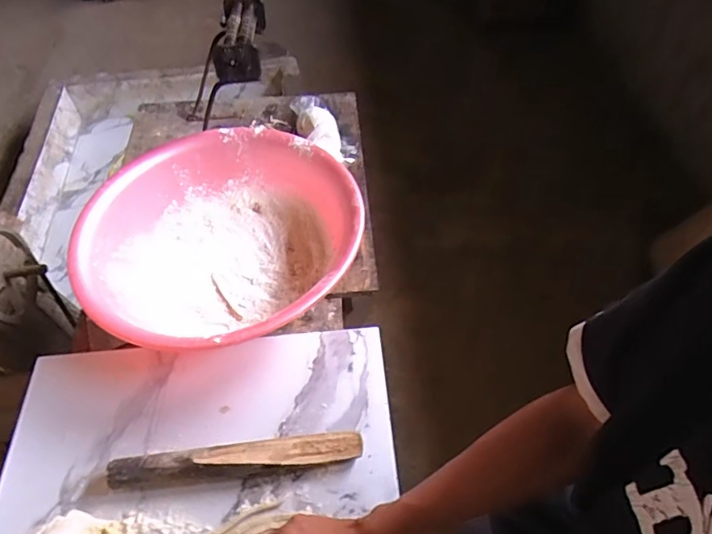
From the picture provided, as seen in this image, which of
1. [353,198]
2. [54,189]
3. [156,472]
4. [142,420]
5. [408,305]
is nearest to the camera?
[156,472]

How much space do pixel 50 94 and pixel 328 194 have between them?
188.1 cm

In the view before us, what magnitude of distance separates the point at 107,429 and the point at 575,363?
581 mm

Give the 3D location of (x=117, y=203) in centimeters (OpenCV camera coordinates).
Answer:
(-37.7, -10.0, 79.3)

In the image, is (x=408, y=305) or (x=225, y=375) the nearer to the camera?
(x=225, y=375)

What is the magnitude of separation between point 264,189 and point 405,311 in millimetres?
989

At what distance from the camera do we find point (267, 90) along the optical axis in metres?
2.120

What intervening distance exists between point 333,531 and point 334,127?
716 millimetres

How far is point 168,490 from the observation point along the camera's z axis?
0.618 m

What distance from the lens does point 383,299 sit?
1.771m

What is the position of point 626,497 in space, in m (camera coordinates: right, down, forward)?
(0.176, 0.150, 0.327)

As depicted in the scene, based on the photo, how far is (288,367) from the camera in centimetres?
71.3

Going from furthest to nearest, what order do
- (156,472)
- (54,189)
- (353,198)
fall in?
(54,189), (353,198), (156,472)

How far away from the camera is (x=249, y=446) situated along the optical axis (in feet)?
2.033

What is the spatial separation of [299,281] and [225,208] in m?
0.222

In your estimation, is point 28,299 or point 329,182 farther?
point 28,299

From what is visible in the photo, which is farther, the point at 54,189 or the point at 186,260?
the point at 54,189

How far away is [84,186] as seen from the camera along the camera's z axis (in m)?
2.090

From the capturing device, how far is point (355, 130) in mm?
1038

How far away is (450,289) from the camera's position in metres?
2.026

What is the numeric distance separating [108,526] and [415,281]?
5.038ft

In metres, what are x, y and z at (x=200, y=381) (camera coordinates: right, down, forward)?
(-0.217, 0.160, 0.699)

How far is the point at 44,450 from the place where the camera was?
0.650m
